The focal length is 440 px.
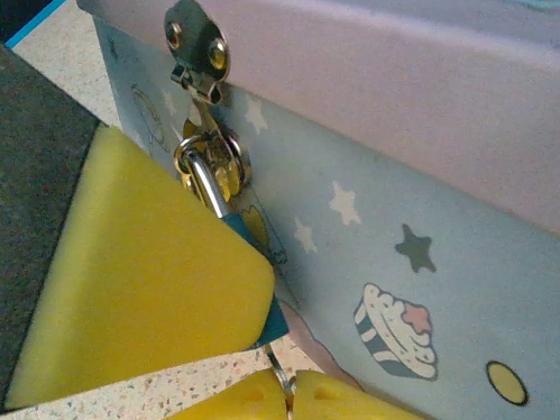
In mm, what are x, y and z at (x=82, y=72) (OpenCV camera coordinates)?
(-177, -123, 400)

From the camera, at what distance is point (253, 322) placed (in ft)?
0.236

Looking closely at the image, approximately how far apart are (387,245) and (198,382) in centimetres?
13.3

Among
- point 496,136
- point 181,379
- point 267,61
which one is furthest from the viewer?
point 181,379

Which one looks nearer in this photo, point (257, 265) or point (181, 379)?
point (257, 265)

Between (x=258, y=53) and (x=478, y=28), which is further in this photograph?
(x=258, y=53)

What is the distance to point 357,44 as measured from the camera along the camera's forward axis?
5.2cm

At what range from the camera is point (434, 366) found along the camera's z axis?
63 mm

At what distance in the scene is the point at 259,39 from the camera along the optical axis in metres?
0.064

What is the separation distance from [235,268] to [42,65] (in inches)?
19.00

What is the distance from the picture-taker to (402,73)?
48 millimetres

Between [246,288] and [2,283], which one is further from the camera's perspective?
[246,288]

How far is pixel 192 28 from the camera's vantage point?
2.92 inches

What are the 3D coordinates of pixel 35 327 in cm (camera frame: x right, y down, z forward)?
(-2.6, 1.3, 4.7)

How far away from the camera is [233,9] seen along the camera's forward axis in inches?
2.58

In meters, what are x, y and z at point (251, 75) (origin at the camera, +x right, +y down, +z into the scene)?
(-0.004, -0.020, 0.068)

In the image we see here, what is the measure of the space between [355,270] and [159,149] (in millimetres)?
75

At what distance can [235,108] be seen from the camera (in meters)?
0.082

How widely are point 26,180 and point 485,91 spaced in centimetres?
4.8

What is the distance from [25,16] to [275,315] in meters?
0.683

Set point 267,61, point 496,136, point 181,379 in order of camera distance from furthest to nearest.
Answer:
point 181,379 > point 267,61 > point 496,136

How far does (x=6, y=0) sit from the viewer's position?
22.91 inches
